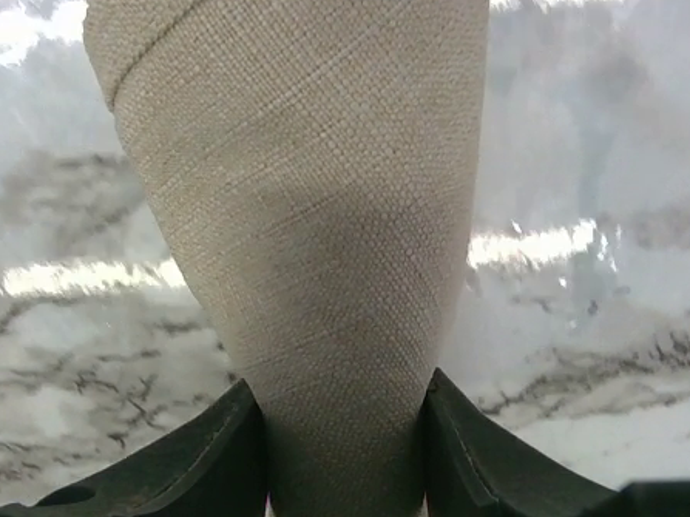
Guess how far point (x=624, y=175) is from the lens.
Answer: 13.4 centimeters
Guess how far point (x=661, y=324) is from the lens.
Answer: 14.8 centimeters
Guess how far point (x=281, y=198) is from the lens.
Answer: 10.4 centimeters
Guess how far point (x=207, y=182) is from the lens.
Answer: 10.7 centimeters
Guess how far point (x=25, y=233) is from the lens.
Answer: 14.5 centimeters
Guess how far point (x=366, y=511) is from the lens.
Answer: 12.8 centimeters
Along the viewing direction, how far away is point (x=307, y=79)?
Answer: 9.7 centimeters
Length of the straight line joining point (x=207, y=182) and point (x=25, y=233)?
Answer: 6.4 centimeters
